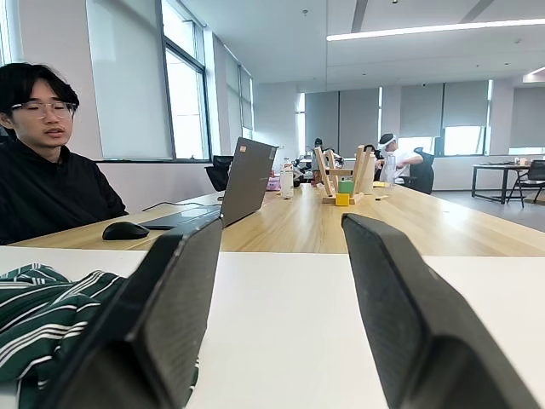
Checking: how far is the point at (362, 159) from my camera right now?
1220 mm.
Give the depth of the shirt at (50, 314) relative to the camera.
221 mm.
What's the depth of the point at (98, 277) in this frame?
304 mm.
